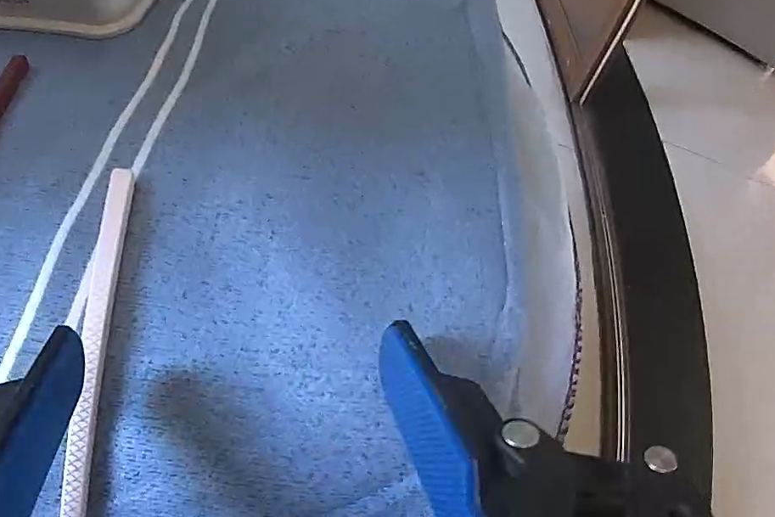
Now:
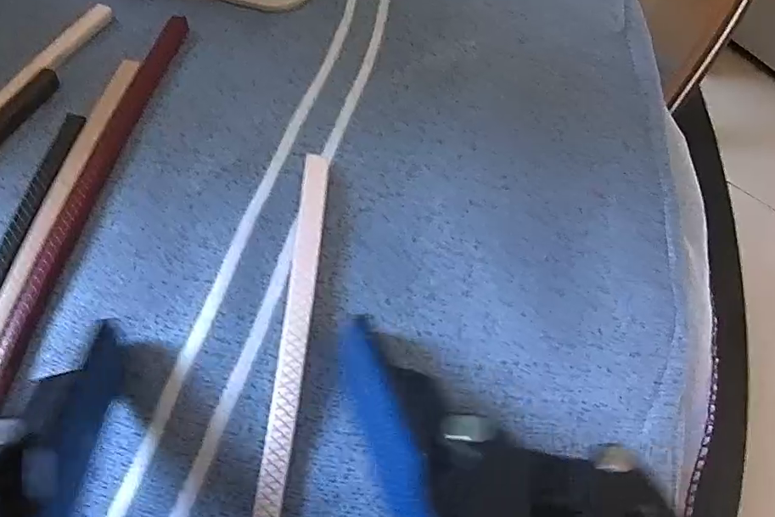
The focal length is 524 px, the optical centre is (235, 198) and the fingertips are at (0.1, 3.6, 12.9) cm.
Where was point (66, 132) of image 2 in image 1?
out of view
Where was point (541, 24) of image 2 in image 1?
[366, 14]
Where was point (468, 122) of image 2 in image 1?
[275, 119]
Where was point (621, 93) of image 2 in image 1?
[454, 72]
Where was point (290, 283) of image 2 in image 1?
[90, 286]
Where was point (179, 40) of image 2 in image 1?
[19, 77]
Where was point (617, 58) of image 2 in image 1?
[453, 37]
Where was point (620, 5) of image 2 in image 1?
out of view
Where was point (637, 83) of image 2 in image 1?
[476, 60]
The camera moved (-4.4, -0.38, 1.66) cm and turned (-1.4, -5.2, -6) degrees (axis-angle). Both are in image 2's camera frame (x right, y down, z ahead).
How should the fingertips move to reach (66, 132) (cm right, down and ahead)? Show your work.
In image 1: out of view, so can't triangulate
Estimated depth ≈ 15.9 cm
Right of the camera ≈ -5.4 cm
Down from the camera ≈ -2.1 cm
From the fingertips = (right, down, depth) - fingertips = (-5.4, -2.1, 15.9) - (0.1, 3.6, 12.9) = (-5.5, -5.7, 3.0) cm
If I closed now, would that point be between the fingertips? no
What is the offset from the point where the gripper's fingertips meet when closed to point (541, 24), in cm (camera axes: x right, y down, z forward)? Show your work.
In image 1: (366, 14)
Lens distortion: too large to triangulate
Estimated depth ≈ 17.5 cm
Right of the camera ≈ 12.2 cm
Down from the camera ≈ -7.0 cm
From the fingertips = (right, down, depth) - fingertips = (12.2, -7.0, 17.5) - (0.1, 3.6, 12.9) = (12.1, -10.6, 4.6) cm
If I closed now, would that point be between the fingertips? no
